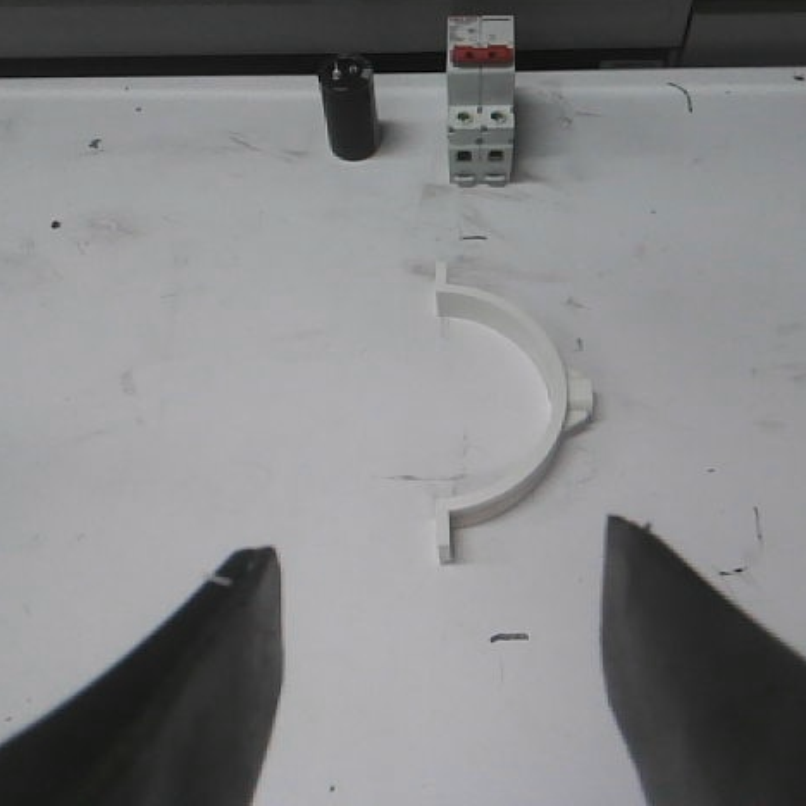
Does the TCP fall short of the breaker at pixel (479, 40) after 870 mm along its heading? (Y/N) N
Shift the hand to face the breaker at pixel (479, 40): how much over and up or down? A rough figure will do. 20 mm right / 77 mm up
